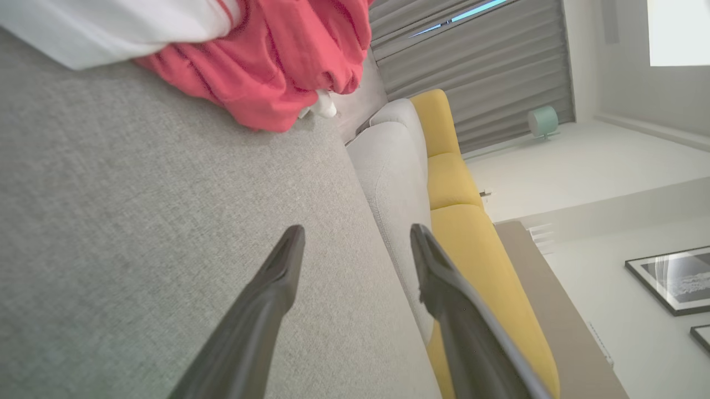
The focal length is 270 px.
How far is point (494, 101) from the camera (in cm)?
325.7
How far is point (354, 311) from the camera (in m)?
0.271
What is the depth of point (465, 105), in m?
3.340
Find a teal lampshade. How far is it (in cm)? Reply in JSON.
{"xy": [543, 122], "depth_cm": 277.4}
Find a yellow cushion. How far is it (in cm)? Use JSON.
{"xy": [462, 226], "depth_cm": 147.9}
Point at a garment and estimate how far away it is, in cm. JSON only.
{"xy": [292, 53], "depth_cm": 16.4}
